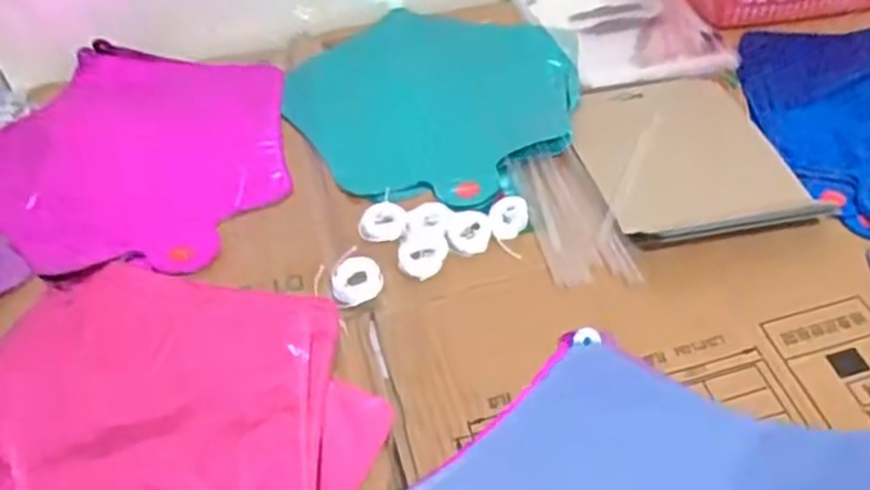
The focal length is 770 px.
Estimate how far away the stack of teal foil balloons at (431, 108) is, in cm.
58.7
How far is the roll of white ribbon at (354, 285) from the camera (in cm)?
45.2
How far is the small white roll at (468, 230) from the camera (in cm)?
47.9
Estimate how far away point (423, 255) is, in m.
0.460
